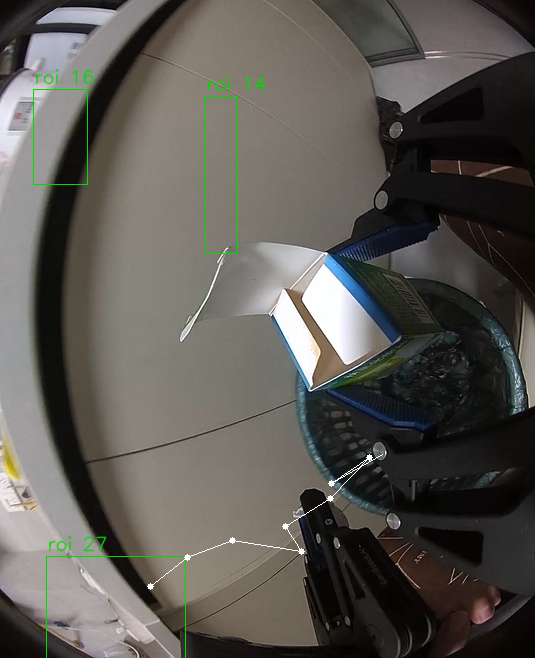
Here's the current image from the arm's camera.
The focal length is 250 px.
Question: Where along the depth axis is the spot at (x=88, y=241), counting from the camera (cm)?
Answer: 14.0 centimeters

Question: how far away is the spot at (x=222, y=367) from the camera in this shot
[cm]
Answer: 25.1 centimeters

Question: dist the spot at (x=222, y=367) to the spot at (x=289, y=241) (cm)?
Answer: 16.7 centimeters

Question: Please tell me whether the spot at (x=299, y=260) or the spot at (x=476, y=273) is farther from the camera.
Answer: the spot at (x=476, y=273)

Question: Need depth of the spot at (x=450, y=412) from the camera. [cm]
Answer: 33.5 centimeters

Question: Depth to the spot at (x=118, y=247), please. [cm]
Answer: 15.8 centimeters

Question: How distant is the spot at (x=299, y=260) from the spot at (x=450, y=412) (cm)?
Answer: 42.5 centimeters

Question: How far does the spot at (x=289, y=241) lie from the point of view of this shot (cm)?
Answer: 29.5 centimeters

